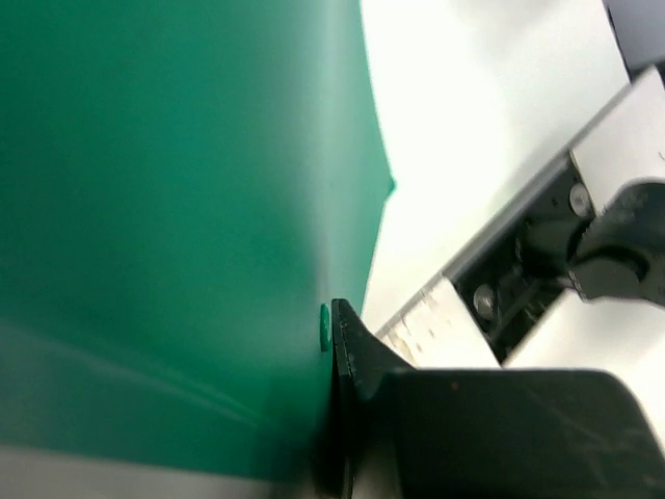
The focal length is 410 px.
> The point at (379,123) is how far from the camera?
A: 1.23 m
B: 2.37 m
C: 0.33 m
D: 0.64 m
C
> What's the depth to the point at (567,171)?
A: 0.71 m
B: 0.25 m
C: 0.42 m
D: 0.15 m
C
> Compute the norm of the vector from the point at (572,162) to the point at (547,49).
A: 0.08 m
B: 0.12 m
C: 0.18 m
B
